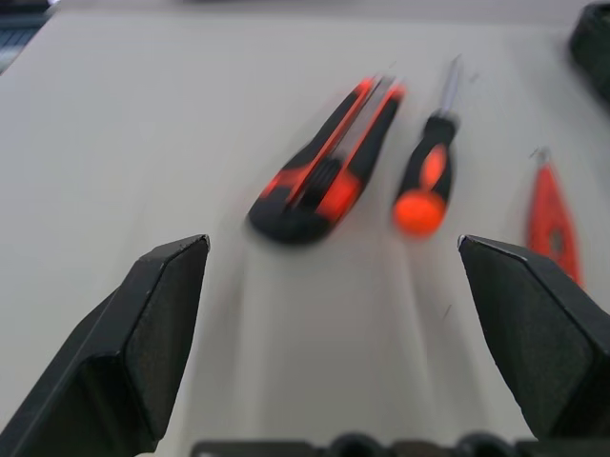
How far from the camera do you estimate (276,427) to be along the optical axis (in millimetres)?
122

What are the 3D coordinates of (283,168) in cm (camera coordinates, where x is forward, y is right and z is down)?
(18.2, -1.0, -2.9)

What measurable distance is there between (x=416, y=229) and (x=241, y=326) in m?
0.08

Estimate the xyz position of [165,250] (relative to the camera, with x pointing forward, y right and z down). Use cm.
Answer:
(8.3, -3.1, 0.5)

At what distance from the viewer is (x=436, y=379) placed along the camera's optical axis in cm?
13.1

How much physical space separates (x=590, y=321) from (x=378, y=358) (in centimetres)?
8.4

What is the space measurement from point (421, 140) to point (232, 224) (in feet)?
0.33

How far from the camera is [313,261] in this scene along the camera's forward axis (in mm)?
160

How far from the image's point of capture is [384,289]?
15.3cm

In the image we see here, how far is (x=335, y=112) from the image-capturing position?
210 millimetres

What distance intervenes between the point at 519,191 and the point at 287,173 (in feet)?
0.38

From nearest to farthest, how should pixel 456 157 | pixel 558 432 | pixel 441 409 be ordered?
pixel 558 432 < pixel 441 409 < pixel 456 157

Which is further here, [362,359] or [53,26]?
[53,26]

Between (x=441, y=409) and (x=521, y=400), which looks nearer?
(x=521, y=400)

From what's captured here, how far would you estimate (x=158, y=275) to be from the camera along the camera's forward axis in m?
0.07

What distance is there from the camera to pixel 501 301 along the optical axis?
82mm

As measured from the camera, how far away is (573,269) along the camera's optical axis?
0.16m

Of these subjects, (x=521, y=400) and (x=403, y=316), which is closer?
(x=521, y=400)

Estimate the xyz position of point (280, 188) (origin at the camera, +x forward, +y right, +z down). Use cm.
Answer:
(17.1, -1.1, -1.9)

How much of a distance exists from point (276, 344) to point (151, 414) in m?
0.08

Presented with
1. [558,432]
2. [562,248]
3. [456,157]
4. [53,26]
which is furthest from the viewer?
[53,26]

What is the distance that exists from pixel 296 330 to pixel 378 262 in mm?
46

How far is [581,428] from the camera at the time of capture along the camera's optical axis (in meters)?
0.06
